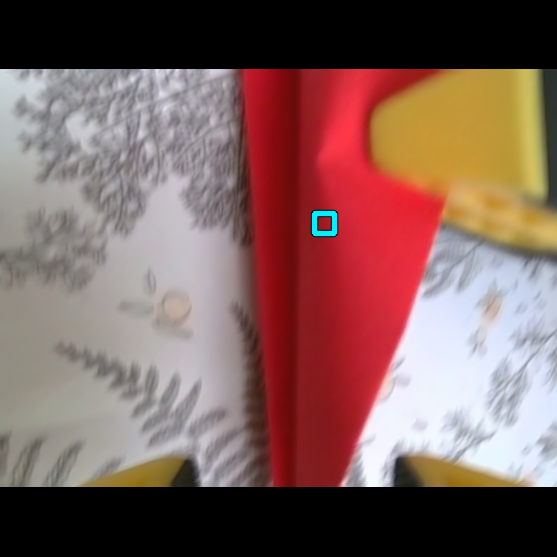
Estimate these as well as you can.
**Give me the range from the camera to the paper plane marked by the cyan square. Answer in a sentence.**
In this image, the depth of the paper plane marked by the cyan square is roughly 0.127 meters.

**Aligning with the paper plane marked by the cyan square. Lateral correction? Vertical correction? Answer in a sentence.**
The sideways and vertical offset from the gripper's axis to the paper plane marked by the cyan square is 0.007 meters right and 0.028 meters up.

